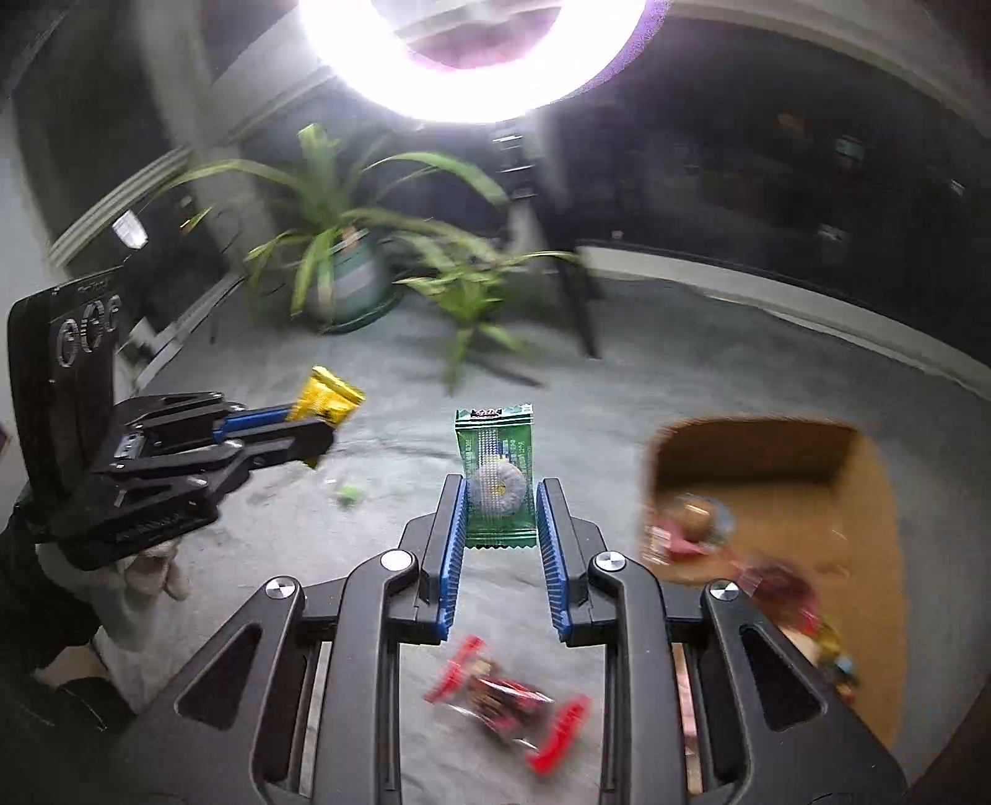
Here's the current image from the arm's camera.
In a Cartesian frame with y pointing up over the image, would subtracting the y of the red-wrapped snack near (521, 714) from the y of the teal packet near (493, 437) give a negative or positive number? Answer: positive
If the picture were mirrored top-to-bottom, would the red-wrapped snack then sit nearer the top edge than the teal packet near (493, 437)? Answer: yes
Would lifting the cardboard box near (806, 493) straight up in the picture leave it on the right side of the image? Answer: yes
